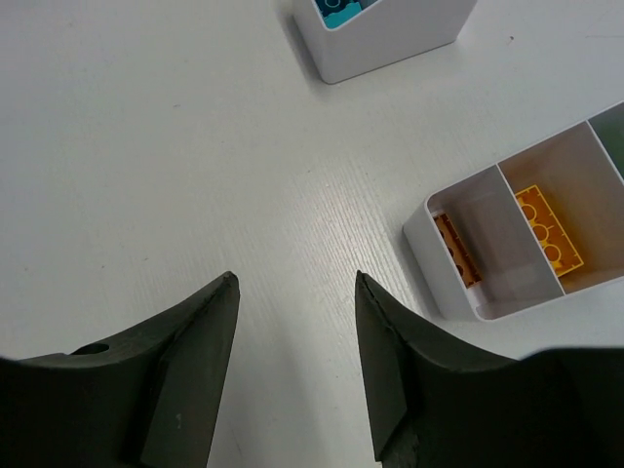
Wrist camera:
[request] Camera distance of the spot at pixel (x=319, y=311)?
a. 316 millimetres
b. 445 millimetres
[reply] a
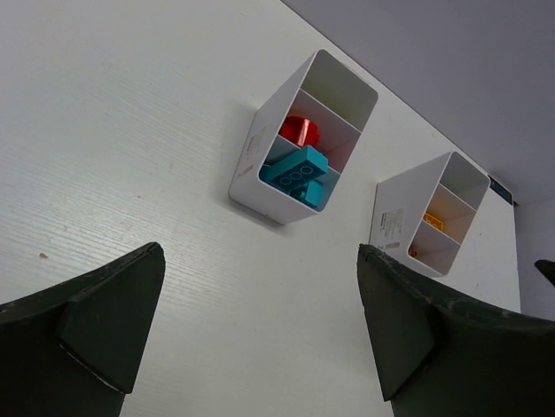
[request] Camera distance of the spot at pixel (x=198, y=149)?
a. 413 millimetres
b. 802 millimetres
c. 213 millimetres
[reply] a
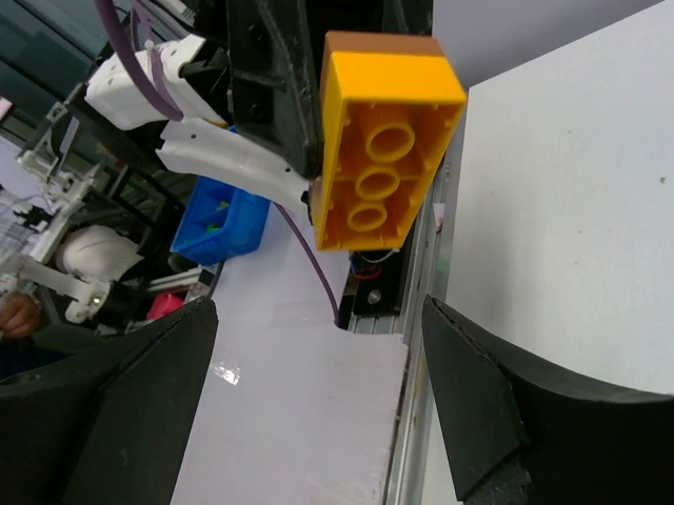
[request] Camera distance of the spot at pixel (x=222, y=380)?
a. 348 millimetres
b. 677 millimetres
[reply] b
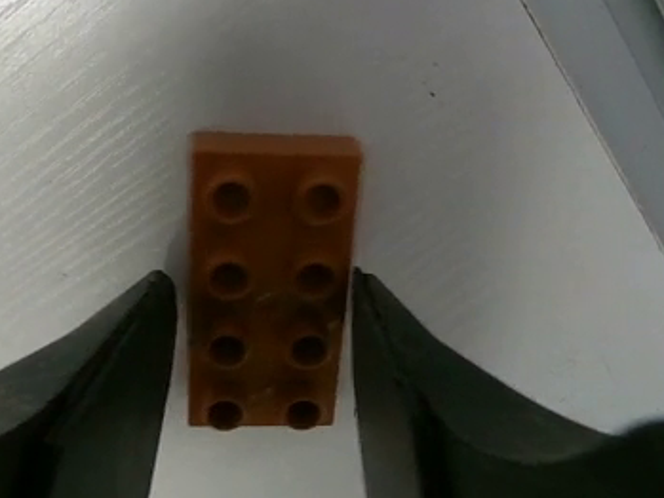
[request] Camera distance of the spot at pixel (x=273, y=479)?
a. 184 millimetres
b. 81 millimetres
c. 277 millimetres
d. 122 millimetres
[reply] a
